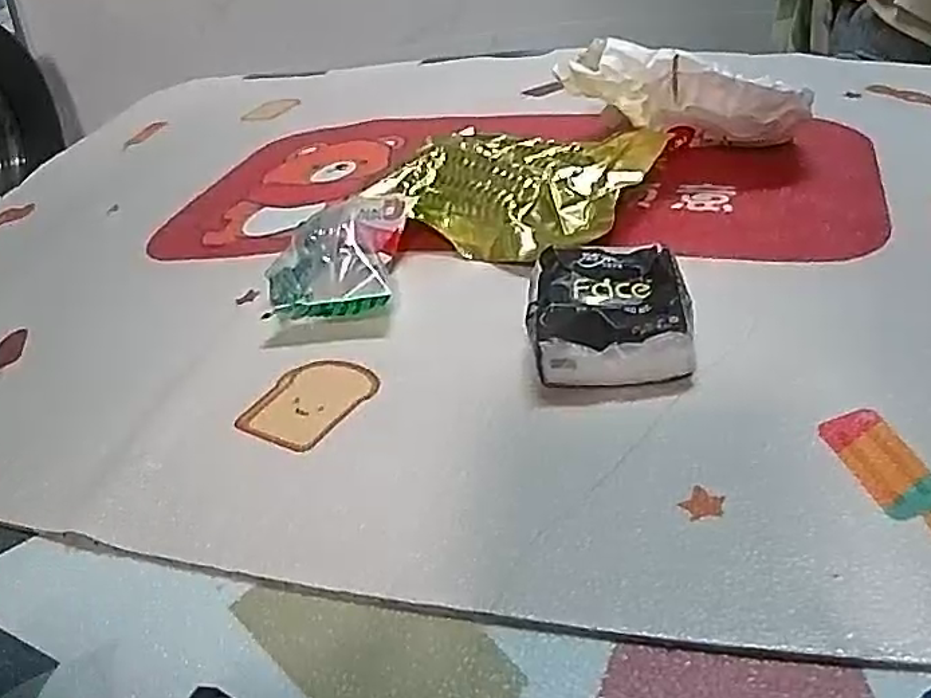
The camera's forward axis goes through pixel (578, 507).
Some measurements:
**Question:** Report the vector from the camera to the gold foil wrapper as three numbers in cm, with axes x right, y down, z forward.
**Answer:** (-2.2, -11.4, 33.0)

**Question:** xyz of the black tissue pack relative to the camera, in cm, axes x right, y down, z forward.
**Answer:** (1.0, -4.8, 25.9)

